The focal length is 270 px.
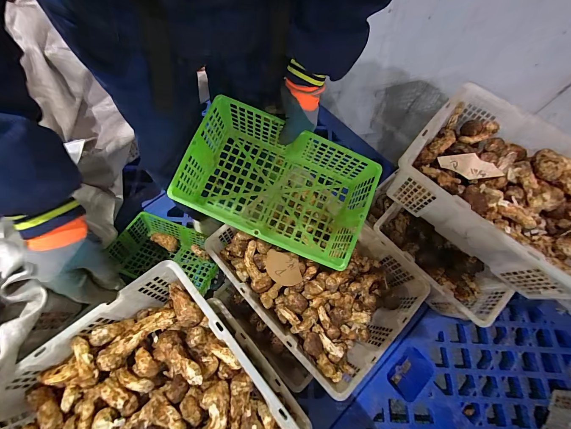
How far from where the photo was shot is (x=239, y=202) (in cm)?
57.6

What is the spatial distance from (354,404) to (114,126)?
1.170 metres

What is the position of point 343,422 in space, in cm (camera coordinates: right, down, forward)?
(17.3, 62.3, 80.0)

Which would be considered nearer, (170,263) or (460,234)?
(170,263)

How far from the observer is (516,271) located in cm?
64.0

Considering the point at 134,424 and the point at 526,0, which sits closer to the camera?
the point at 134,424

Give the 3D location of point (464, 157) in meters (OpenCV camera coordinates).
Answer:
(0.493, -0.157, 0.736)

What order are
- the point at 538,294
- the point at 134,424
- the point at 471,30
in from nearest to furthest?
the point at 134,424 < the point at 538,294 < the point at 471,30

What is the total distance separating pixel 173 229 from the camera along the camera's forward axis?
977 millimetres

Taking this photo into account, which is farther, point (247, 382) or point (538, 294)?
point (538, 294)

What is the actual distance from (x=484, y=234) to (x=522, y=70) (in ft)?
1.541

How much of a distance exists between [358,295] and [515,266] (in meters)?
0.369

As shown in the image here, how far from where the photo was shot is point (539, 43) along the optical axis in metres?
0.637

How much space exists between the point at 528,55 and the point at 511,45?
0.151ft

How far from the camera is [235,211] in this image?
0.575m

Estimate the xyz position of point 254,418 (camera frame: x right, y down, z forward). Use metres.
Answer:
(-0.055, 0.359, 0.471)

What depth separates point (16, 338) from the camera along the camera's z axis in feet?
1.345

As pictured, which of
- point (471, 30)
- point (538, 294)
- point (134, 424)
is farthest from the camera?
point (471, 30)

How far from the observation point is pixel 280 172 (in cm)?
59.4

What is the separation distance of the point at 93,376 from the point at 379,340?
1.913 feet

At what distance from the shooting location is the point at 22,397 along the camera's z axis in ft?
1.453

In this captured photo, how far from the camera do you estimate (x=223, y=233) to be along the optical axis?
711 millimetres

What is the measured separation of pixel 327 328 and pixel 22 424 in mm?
584
